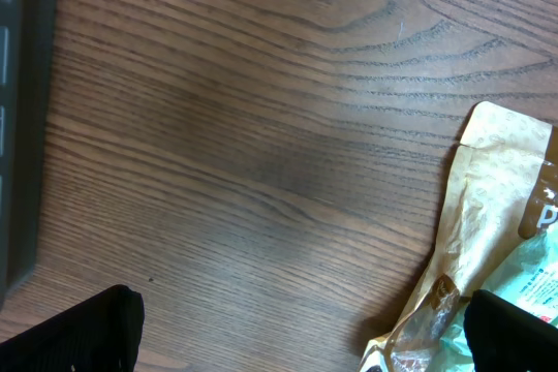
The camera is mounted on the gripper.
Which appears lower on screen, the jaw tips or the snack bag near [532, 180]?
In the image, the jaw tips appear lower than the snack bag near [532, 180].
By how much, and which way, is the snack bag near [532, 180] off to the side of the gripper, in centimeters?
The lateral move that lines the hand up with the snack bag near [532, 180] is 13.3 cm to the right.
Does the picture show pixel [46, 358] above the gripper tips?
No.
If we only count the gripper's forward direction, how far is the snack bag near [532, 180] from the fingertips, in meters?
The snack bag near [532, 180] lies ahead of the gripper tips, along the gripper axis, by 0.101 m.
